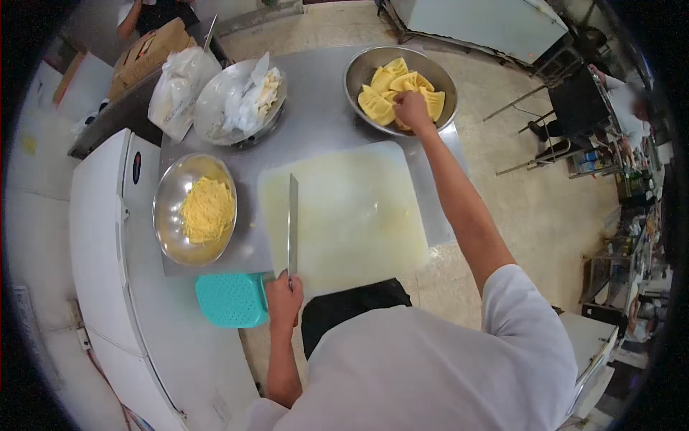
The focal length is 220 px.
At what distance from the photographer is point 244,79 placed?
53.4cm

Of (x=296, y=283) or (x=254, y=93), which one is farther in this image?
(x=254, y=93)

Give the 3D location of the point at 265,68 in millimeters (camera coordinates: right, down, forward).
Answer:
(-230, -429, 510)

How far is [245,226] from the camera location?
1.847ft

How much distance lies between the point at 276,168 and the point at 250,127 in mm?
138

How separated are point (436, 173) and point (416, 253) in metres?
0.237

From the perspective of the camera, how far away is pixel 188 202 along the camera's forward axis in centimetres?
51.3

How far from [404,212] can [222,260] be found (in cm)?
53.6

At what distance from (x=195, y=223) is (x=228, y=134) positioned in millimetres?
269

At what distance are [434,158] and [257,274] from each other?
77.5 cm

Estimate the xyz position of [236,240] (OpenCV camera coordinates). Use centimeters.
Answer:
(-30.6, 7.2, 57.1)

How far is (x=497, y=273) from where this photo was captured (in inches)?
8.94

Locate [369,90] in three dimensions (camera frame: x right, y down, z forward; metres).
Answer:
(0.072, -0.351, 0.550)

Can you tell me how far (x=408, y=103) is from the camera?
40.9 cm

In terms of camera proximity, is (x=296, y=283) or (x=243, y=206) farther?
(x=243, y=206)

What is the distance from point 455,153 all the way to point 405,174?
0.837 ft

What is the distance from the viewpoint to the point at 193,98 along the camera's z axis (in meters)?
0.487

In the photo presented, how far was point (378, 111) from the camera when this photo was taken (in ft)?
1.790

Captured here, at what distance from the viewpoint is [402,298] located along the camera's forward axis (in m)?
0.626

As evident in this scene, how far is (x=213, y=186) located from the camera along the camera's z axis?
1.726 ft
